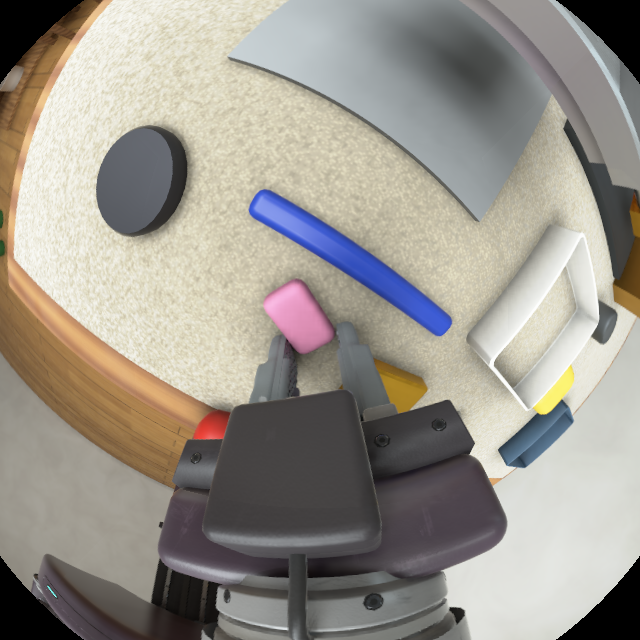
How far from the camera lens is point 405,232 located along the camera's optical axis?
0.125 metres

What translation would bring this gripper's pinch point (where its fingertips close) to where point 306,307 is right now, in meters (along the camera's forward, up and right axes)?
(-0.024, 0.024, -0.005)

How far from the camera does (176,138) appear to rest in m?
0.090

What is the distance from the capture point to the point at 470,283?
0.140 metres

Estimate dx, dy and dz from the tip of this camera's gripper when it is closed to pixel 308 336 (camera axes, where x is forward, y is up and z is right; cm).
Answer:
(-1.6, 0.8, -0.4)

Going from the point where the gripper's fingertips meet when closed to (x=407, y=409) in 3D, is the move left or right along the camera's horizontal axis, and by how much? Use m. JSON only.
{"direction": "right", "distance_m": 0.072}

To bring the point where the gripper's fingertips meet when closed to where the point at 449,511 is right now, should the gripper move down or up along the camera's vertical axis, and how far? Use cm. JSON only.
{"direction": "down", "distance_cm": 2.6}

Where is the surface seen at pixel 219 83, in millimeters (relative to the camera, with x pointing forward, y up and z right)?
(78, 133, -56)

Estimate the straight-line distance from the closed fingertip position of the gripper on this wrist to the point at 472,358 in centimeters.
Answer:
13.2

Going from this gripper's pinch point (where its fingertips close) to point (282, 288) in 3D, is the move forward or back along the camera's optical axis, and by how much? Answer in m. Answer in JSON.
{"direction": "back", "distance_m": 0.026}

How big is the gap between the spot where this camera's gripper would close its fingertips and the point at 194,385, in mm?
106

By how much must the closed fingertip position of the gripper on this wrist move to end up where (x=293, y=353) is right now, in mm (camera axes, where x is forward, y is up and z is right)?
(2, -5, -15)

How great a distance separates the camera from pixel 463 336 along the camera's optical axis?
16.0 cm

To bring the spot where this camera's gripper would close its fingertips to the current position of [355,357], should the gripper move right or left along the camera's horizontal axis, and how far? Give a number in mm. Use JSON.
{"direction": "right", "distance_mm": 20}

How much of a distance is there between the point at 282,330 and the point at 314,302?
1.00 inches

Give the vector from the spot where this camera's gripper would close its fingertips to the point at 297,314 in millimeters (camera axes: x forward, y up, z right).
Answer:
(-23, 20, -10)

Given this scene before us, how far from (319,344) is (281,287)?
4.1 cm

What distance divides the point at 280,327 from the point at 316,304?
0.025 m

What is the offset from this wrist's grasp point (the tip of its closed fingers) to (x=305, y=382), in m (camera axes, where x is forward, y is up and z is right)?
(0.014, -0.028, -0.008)

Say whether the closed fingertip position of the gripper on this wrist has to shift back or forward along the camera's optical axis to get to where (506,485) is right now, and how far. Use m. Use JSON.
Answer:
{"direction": "forward", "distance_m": 0.489}
